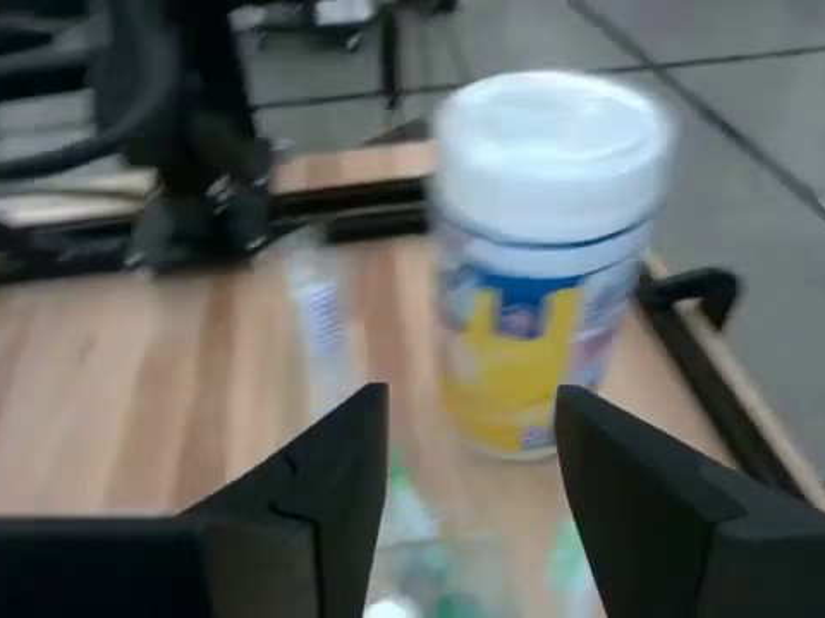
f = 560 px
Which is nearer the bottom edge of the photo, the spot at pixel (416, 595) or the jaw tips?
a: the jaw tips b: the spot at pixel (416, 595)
b: the spot at pixel (416, 595)
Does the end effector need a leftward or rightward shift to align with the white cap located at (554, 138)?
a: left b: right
b: right
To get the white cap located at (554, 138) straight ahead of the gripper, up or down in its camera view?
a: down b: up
b: up
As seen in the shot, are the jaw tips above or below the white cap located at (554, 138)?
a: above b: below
b: below
